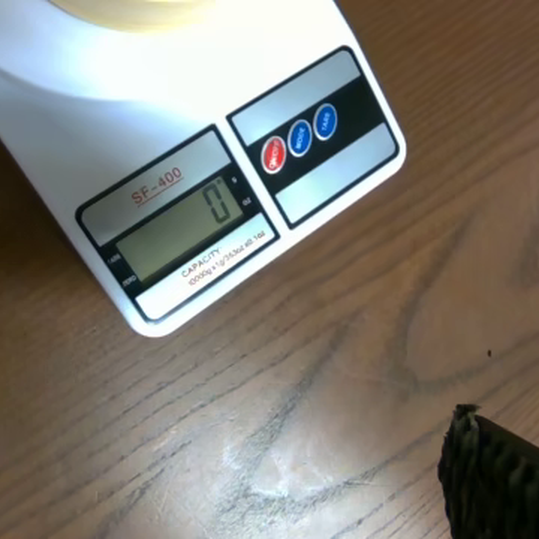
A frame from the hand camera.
How far should the hand move laterally to line up with the scale near (201, 135)?
7 mm left
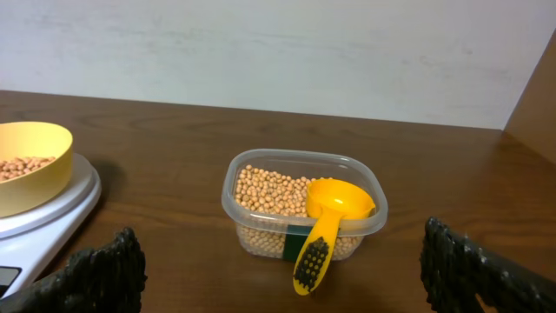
How far should the hand move laterally to line up with the scale near (37, 230)?
228 mm left
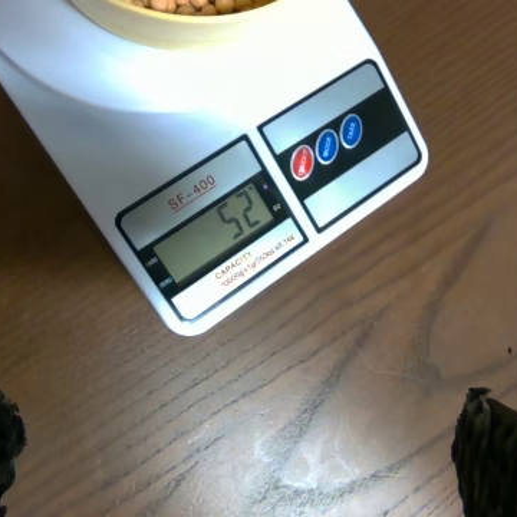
How far should the hand move laterally to line up with the scale near (233, 145)?
3 mm left
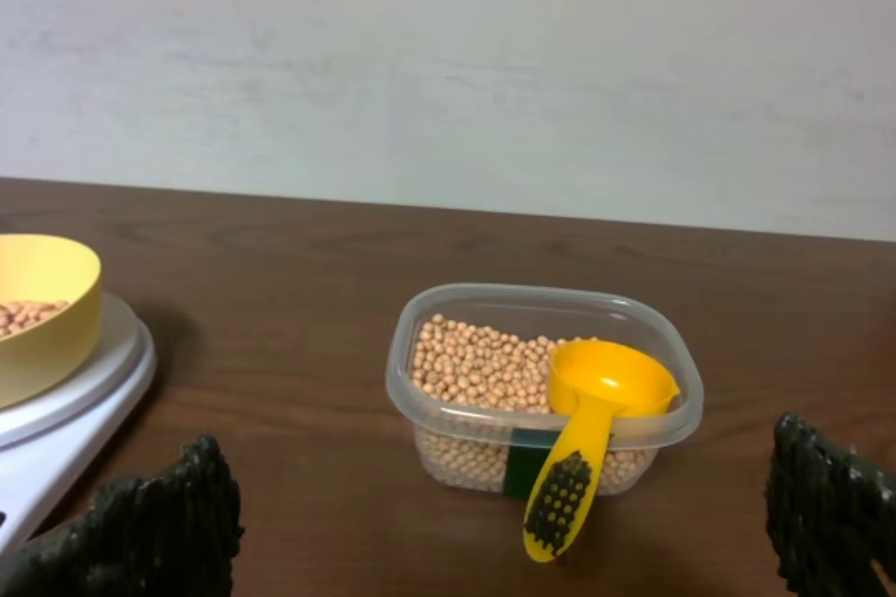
How far should the hand move laterally to line up with the scale near (34, 441)?
228 mm left
